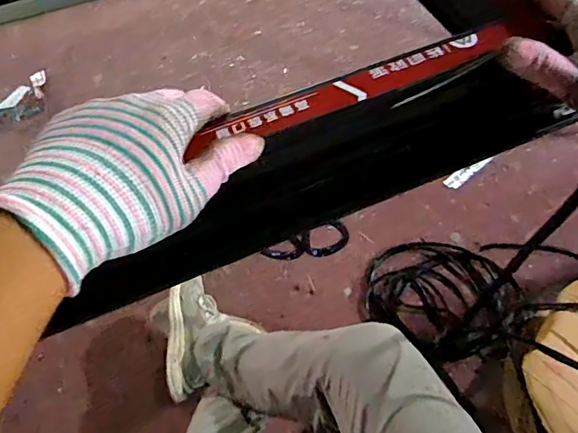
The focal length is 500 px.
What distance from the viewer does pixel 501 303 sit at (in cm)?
123.2

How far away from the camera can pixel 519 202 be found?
55.29 inches

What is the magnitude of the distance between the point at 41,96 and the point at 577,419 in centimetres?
192.9

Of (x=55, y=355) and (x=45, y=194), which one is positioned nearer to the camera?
(x=45, y=194)

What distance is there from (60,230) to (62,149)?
1.97 inches

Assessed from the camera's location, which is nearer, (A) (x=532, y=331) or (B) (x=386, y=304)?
(A) (x=532, y=331)

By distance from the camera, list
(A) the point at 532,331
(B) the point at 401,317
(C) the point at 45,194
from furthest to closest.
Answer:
(B) the point at 401,317, (A) the point at 532,331, (C) the point at 45,194

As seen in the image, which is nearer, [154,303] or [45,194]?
[45,194]

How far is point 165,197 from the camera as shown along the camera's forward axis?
26.5cm

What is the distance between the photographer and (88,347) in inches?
48.56

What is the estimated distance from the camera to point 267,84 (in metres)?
1.646

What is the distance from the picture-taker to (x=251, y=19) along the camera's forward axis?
1.993 meters

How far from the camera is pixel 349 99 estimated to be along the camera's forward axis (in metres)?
0.337

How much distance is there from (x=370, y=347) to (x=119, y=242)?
52.3 centimetres

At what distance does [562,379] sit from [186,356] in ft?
2.429

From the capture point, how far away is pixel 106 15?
2295 mm

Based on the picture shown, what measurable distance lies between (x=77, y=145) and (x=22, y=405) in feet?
3.677

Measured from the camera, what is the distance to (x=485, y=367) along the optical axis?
117.2 centimetres

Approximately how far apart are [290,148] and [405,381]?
365mm

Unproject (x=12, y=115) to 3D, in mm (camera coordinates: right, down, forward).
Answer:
(-1002, -372, 1790)

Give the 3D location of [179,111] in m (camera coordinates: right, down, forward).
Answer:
(-0.063, -0.061, 0.281)

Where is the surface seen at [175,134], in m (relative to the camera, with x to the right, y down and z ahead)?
(-0.063, -0.047, 0.273)

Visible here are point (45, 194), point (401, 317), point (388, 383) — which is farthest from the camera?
point (401, 317)
